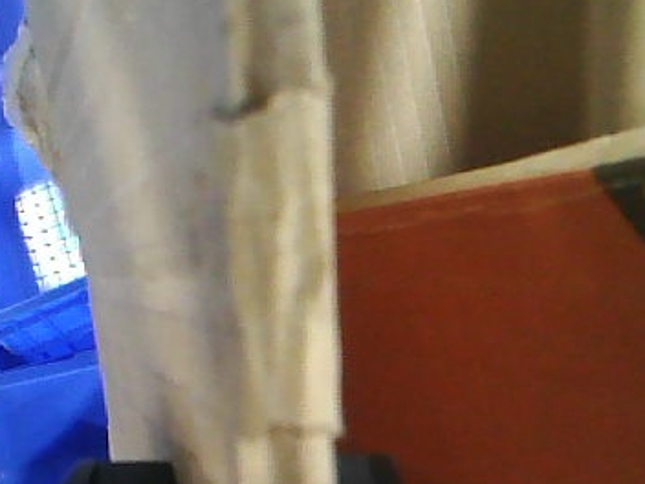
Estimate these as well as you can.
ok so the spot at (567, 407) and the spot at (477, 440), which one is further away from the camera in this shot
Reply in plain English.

Ranking the spot at (567, 407) and the spot at (477, 440) by depth, the farther comes out as the spot at (477, 440).

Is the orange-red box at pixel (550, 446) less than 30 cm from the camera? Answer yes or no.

yes

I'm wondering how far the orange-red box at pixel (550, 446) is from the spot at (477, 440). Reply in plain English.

The spot at (477, 440) and the orange-red box at pixel (550, 446) sit about 2.3 cm from each other.

